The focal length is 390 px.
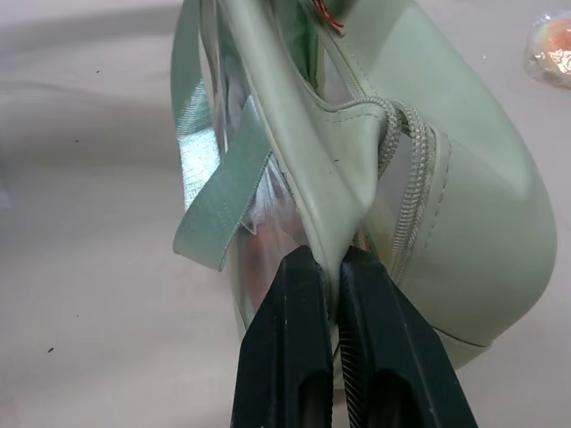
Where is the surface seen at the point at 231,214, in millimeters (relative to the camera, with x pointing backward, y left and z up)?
(-123, 17, 0)

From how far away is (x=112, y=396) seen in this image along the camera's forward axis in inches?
7.45

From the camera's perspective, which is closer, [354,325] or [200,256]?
[354,325]

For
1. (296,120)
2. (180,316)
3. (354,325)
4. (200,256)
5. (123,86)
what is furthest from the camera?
(123,86)

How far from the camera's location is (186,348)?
0.671ft

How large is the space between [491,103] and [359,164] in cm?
6.7

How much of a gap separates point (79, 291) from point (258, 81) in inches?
7.43

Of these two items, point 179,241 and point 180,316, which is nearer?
point 179,241

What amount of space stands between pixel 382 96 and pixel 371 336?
0.090m

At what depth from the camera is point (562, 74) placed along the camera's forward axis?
0.392 meters

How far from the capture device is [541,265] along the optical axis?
0.343ft

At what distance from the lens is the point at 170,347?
0.672 ft

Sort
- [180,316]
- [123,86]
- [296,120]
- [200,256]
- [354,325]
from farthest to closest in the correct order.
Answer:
1. [123,86]
2. [180,316]
3. [200,256]
4. [296,120]
5. [354,325]

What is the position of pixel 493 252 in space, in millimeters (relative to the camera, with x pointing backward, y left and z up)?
(-98, -54, -10)

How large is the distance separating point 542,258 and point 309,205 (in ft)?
0.232

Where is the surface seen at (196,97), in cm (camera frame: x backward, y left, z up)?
(-20.2, 4.6, 6.1)

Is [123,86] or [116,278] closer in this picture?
[116,278]

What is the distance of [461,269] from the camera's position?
9.8 centimetres

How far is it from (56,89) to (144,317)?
9.75 inches

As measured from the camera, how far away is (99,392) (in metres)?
0.190

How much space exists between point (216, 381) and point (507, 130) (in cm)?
17.1

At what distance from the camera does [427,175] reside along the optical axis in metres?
0.089

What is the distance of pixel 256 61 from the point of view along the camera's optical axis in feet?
0.316
